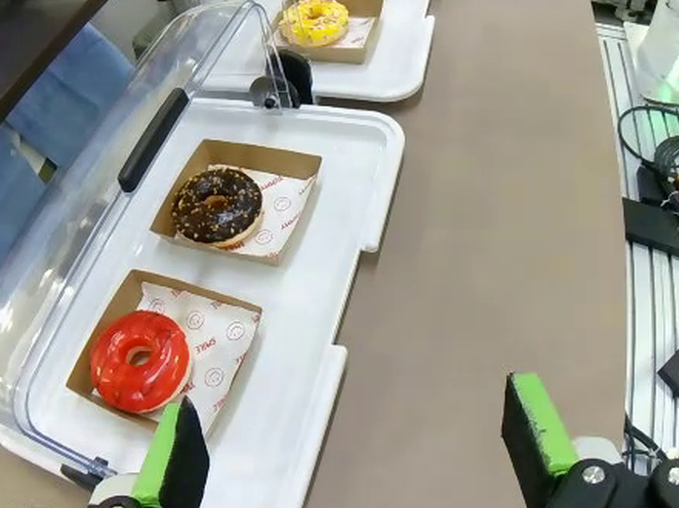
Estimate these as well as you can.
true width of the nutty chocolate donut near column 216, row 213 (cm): 8.9
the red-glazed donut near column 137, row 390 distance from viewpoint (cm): 43.7
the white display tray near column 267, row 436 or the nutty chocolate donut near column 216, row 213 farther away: nutty chocolate donut
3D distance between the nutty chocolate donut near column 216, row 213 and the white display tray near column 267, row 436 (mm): 224
